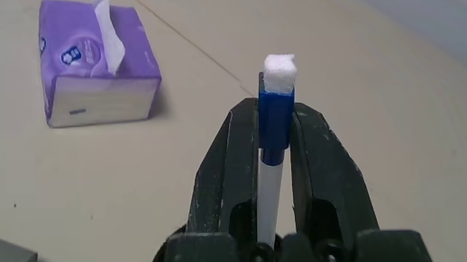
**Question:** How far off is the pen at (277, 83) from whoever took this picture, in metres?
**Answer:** 0.120 m.

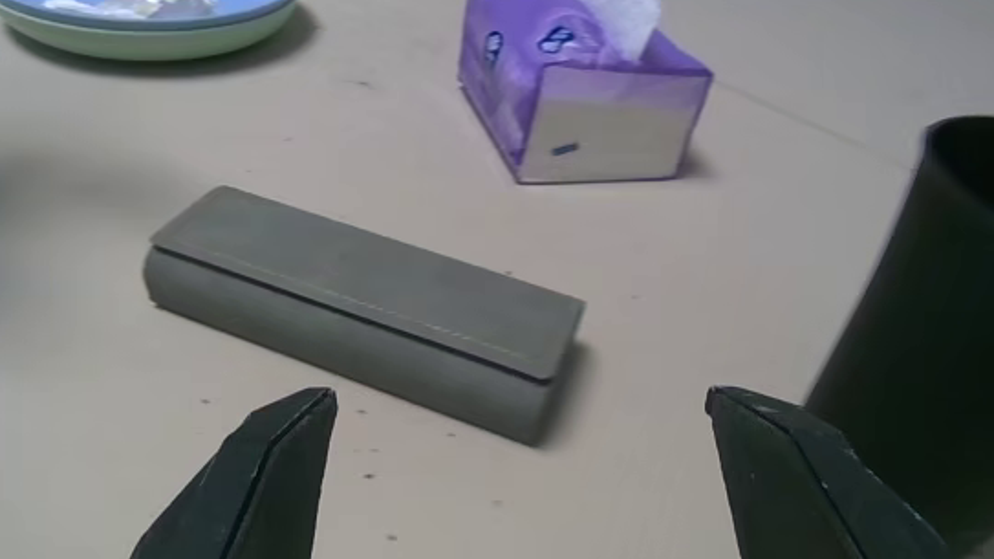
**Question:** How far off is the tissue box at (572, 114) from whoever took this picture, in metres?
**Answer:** 0.348 m.

